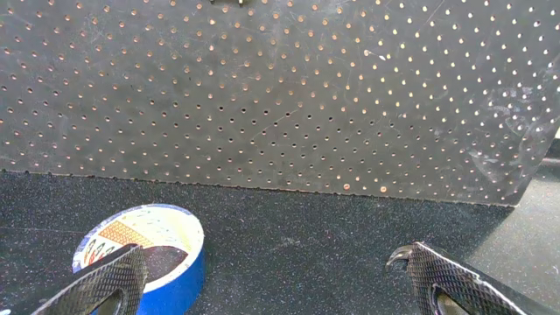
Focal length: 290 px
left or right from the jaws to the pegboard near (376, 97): Right
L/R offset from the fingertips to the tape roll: Left 108 millimetres
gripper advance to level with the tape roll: 122 millimetres
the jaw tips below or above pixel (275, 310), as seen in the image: Above
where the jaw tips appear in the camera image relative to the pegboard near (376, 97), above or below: Below
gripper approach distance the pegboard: 244 millimetres
